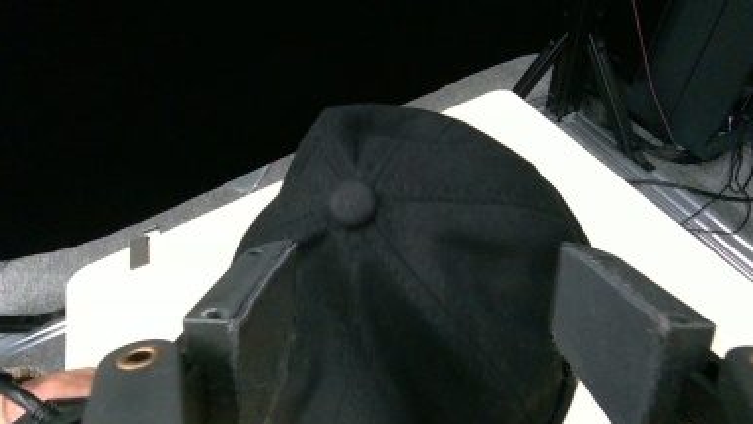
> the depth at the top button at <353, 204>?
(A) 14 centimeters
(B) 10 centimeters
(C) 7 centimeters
(A) 14 centimeters
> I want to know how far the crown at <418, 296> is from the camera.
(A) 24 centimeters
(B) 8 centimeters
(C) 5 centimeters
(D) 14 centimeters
(D) 14 centimeters
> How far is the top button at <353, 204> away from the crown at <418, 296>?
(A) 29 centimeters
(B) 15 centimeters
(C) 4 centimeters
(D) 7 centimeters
(C) 4 centimeters
